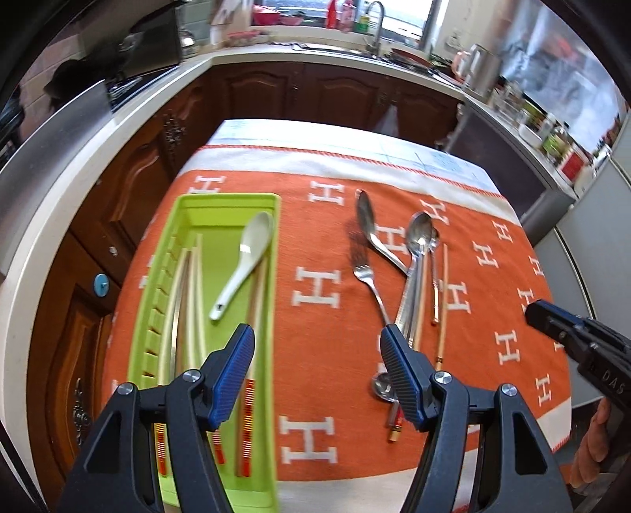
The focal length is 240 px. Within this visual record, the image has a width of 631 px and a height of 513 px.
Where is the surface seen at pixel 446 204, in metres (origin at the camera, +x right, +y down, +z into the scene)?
(0.226, -0.108, 0.362)

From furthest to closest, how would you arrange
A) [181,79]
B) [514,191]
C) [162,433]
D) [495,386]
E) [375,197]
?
[514,191]
[181,79]
[375,197]
[495,386]
[162,433]

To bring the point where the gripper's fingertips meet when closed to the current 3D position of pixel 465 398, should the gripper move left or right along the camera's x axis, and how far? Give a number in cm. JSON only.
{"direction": "right", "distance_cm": 4.9}

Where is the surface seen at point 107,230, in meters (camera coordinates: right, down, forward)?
(-0.348, -0.063, 0.295)

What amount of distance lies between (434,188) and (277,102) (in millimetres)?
760

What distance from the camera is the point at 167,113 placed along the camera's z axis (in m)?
0.430

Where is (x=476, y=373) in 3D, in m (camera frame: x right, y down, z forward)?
(0.186, 0.121, 0.214)

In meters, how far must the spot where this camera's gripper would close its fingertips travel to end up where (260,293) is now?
0.117

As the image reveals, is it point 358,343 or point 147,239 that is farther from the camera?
point 147,239

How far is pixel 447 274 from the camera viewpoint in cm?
27.9

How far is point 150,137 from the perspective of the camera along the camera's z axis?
0.387 metres

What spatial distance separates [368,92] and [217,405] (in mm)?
1075

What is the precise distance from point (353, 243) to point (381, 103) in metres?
0.884

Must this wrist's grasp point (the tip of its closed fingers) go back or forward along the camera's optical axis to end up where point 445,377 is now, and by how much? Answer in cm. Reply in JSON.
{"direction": "back", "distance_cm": 6.0}

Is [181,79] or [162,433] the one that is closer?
[162,433]

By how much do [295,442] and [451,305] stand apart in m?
0.228

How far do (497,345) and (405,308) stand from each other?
0.149 metres

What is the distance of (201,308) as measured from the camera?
0.709ft

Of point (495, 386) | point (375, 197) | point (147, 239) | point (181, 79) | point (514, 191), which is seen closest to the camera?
point (495, 386)

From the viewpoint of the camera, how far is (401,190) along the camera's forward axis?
0.357 meters

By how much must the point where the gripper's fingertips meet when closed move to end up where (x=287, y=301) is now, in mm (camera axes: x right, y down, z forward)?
(-26, -1, 108)

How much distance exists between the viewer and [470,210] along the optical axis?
37.0cm

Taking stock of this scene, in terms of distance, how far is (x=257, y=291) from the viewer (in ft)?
0.770

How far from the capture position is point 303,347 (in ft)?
0.708

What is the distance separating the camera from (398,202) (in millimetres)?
342

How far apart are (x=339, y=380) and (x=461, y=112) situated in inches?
47.10

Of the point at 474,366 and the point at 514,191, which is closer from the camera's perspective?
the point at 474,366
